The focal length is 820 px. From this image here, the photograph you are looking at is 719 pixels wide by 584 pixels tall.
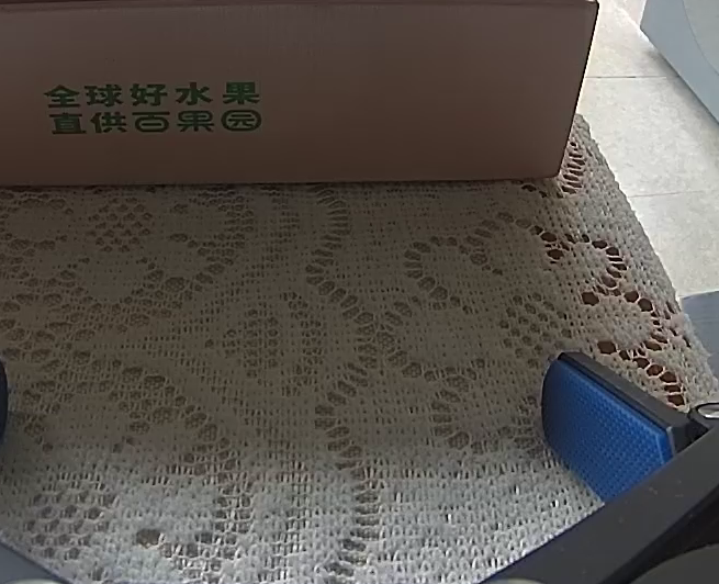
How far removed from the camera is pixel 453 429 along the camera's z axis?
15.4 centimetres

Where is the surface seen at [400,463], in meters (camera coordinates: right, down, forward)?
(0.008, 0.032, 0.149)

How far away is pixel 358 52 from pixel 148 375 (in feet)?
0.267

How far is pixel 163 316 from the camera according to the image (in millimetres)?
168

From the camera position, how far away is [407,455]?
0.493ft

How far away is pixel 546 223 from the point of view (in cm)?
19.4

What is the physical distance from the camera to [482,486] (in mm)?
146

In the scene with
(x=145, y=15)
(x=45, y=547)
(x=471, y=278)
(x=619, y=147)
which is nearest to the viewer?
(x=45, y=547)

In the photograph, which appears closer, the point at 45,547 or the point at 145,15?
the point at 45,547

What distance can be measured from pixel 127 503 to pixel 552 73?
13.0 cm

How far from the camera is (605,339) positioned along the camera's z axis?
17.0cm

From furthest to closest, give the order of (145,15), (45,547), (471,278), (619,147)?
(619,147) → (471,278) → (145,15) → (45,547)

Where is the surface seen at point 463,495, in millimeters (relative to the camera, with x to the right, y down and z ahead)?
(19, 37, 145)

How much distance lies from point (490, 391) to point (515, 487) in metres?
0.022

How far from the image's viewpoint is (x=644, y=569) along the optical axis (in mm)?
74

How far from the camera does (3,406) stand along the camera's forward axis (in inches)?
5.45

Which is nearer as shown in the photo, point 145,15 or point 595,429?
point 595,429

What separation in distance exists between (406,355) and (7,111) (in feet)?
0.344

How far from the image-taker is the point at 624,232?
19.6 centimetres

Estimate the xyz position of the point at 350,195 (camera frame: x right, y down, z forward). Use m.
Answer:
(-0.002, -0.023, 0.197)

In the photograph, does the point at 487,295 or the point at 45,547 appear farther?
the point at 487,295

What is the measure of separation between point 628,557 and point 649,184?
3.622 ft

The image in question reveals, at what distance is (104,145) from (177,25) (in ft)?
0.120
